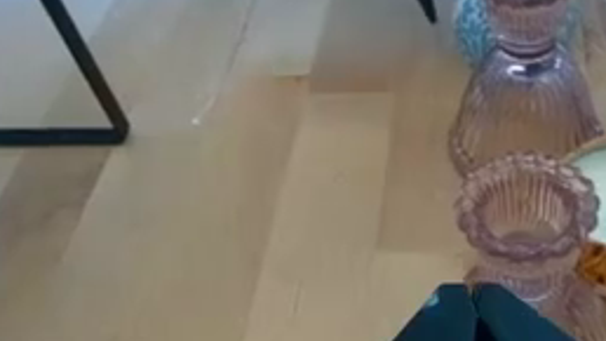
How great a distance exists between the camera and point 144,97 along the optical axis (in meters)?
0.418

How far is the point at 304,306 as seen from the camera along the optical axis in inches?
11.93

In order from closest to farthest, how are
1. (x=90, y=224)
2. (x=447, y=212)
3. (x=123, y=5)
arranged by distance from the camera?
(x=447, y=212), (x=90, y=224), (x=123, y=5)

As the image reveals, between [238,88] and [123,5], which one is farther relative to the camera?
[123,5]

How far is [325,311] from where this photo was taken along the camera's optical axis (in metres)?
0.299

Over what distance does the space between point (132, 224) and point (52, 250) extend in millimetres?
37

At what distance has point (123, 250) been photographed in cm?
34.5

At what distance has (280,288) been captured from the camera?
0.312 meters

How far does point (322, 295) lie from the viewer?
30.5cm

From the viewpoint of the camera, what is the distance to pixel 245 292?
314mm

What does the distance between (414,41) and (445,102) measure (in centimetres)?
5.2

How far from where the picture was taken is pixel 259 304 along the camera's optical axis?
30.9 centimetres

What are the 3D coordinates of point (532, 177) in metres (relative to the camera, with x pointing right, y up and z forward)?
(0.064, -0.002, 0.208)

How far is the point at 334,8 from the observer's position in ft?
1.443

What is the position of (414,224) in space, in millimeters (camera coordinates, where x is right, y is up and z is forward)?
(48, -23, 319)

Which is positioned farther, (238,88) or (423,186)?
(238,88)

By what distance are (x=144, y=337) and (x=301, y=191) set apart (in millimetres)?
92

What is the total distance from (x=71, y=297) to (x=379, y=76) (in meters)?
0.179

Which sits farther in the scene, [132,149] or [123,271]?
[132,149]

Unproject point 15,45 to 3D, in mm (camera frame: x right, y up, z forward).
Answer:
(-169, 74, 477)

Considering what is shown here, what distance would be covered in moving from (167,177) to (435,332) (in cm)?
29.5

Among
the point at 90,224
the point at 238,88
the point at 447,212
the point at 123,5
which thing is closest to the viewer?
the point at 447,212

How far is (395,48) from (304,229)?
0.127 metres
